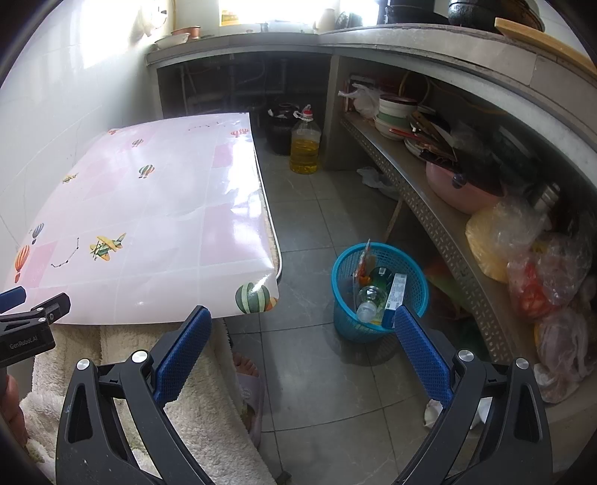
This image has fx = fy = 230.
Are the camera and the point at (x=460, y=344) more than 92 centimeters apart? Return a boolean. false
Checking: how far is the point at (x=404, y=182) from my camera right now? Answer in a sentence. I'd say 59.4 centimeters.
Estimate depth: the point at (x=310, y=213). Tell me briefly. Somewhere near 99.9 centimeters.
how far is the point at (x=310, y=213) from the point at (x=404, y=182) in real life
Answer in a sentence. That's roughly 48.1 centimeters.
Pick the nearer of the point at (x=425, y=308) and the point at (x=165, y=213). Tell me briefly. Closer: the point at (x=165, y=213)
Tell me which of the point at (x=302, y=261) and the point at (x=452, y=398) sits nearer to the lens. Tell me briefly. The point at (x=452, y=398).
